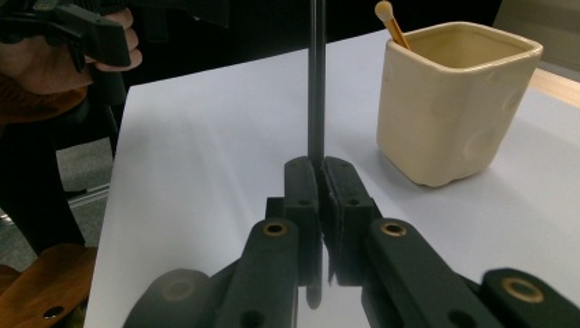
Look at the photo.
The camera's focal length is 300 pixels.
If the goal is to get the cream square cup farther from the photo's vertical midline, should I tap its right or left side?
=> left
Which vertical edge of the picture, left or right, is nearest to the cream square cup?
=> right
